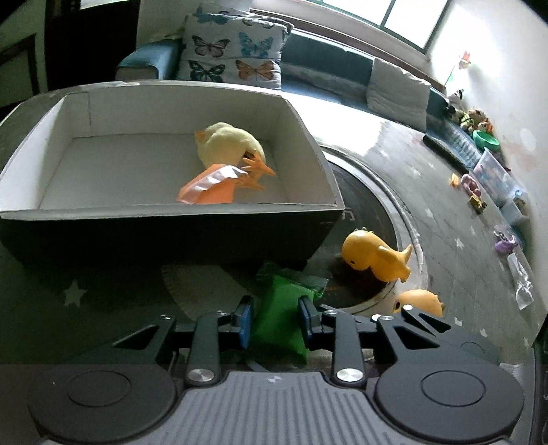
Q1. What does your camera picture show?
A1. It shows my gripper at a green packet in front of an open box, with yellow toys around and a sofa in the background.

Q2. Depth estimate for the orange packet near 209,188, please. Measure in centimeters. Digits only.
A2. 15.5

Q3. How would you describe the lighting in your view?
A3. Bright daylight from a window

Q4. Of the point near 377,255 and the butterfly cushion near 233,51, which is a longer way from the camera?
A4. butterfly cushion

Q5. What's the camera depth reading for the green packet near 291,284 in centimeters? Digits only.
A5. 15.9

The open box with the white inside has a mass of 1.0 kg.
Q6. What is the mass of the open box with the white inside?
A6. The open box has a mass of 1.0 kg.

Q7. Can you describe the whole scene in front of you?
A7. An open box with a white inside and dark outside sits on a dark patterned surface, holding a pale yellow plush toy and something orange. A green packet is near my gripper, and more yellow toys lie to the right. Behind them are a blue sofa with cushions and a window.

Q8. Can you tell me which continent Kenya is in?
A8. Kenya is in Africa.

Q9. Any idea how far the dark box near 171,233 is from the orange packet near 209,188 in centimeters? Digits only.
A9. 3.7

